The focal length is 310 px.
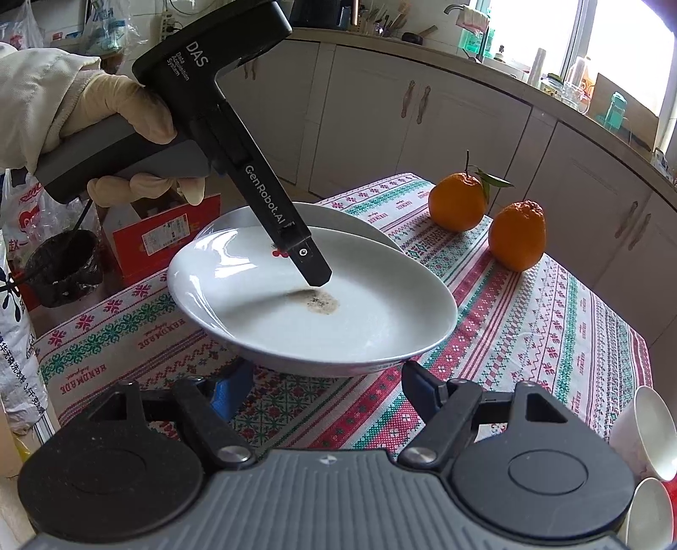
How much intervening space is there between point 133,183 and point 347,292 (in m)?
0.149

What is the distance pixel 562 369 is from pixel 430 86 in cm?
94.7

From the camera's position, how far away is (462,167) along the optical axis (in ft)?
3.009

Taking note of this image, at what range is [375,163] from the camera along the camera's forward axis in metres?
1.111

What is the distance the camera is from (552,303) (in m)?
0.335

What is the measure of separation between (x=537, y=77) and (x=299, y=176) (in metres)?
1.176

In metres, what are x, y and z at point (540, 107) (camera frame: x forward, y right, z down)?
(0.638, 0.614, -0.528)

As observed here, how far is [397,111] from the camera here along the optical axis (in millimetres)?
948

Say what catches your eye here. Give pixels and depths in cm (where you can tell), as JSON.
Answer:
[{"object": "dark lined bucket", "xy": [64, 267], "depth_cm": 68.5}, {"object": "bright window", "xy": [626, 42]}, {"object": "red cardboard box", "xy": [169, 237], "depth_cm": 71.3}]

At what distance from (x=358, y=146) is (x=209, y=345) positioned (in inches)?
43.20

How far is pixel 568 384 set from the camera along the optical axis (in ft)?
0.787

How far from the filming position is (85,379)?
16.2 cm

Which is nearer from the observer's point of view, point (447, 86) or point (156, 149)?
point (156, 149)

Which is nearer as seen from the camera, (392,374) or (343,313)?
(343,313)

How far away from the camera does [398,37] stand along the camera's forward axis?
112.2cm

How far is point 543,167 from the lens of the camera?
743 millimetres

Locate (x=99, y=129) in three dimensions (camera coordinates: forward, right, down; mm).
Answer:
(137, -141, -100)

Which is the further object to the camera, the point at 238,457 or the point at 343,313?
the point at 343,313
